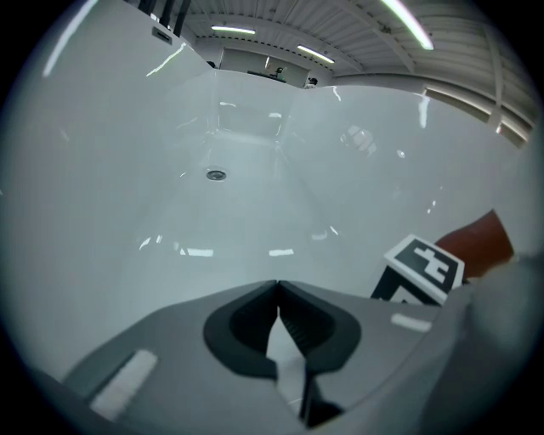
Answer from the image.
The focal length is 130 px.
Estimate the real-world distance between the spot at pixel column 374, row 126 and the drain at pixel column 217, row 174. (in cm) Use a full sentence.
The distance separating the spot at pixel column 374, row 126 and the drain at pixel column 217, row 174 is roughly 53.8 cm.
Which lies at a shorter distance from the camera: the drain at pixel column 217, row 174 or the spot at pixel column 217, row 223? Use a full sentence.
Looking at the drain at pixel column 217, row 174 and the spot at pixel column 217, row 223, the camera sits closer to the spot at pixel column 217, row 223.
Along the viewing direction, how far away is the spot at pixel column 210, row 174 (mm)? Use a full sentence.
The range from the camera to the spot at pixel column 210, row 174 is 414 mm.
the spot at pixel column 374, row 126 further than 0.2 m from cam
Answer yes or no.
yes
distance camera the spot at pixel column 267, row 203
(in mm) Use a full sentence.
Relative to the camera, the spot at pixel column 267, row 203 sits at a depth of 391 mm.
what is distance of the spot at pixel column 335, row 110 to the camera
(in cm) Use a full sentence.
The spot at pixel column 335, row 110 sits 42.4 cm from the camera.
